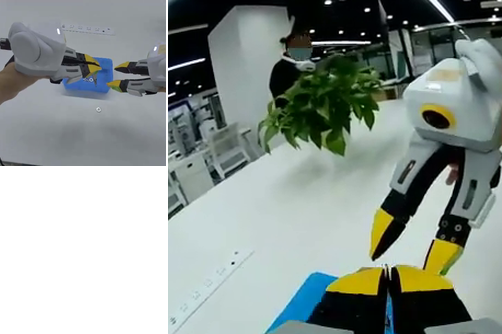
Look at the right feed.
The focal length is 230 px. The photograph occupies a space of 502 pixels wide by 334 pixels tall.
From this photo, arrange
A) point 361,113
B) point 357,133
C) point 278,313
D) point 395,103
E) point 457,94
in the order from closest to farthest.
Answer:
point 457,94 < point 278,313 < point 361,113 < point 357,133 < point 395,103

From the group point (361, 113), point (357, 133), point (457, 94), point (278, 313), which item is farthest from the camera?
point (357, 133)

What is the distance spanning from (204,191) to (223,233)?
213.7 cm

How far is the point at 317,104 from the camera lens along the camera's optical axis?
58.8 centimetres

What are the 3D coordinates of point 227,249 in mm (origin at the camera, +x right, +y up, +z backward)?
(-263, -189, -483)

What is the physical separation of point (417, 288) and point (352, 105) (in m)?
0.584

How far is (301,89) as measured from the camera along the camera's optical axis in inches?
26.56

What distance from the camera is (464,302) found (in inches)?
8.38

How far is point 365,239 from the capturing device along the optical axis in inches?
15.54

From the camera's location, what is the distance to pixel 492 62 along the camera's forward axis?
12.0 cm

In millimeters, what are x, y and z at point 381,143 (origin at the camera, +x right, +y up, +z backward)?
(173, 86, -840)

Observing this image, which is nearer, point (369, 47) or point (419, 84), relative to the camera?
point (419, 84)

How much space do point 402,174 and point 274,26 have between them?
12.418 ft

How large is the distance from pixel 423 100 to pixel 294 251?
0.370m

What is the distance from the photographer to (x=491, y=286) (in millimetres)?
213

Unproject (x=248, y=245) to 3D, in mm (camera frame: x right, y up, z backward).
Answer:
(-202, -173, -475)

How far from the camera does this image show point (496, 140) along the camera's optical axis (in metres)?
0.152

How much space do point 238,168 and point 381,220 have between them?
2.796 meters

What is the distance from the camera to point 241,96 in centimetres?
308.5

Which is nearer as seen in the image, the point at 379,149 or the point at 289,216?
the point at 289,216

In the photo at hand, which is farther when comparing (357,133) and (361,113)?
(357,133)

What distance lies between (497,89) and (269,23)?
379.0 centimetres

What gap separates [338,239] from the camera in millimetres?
418
